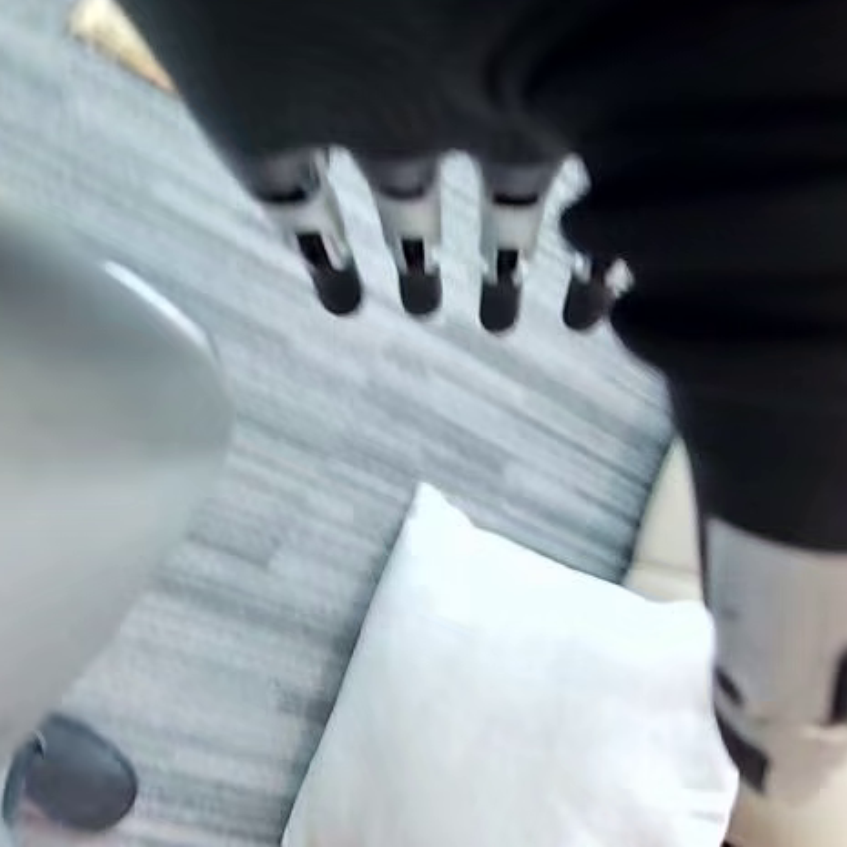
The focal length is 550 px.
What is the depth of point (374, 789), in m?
0.421
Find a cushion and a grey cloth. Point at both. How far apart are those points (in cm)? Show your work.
Cushion: pixel (525, 702), depth ≈ 40.8 cm
Grey cloth: pixel (540, 427), depth ≈ 69.8 cm
Difference in the image plane ≈ 20.8 cm
Depth difference = 69.8 - 40.8 = 29.0 cm
Distance = √(difference in the image plane² + depth difference²) = √(20.8² + 29.0²) = 35.7 cm
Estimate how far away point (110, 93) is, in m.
0.511
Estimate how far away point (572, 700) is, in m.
0.400
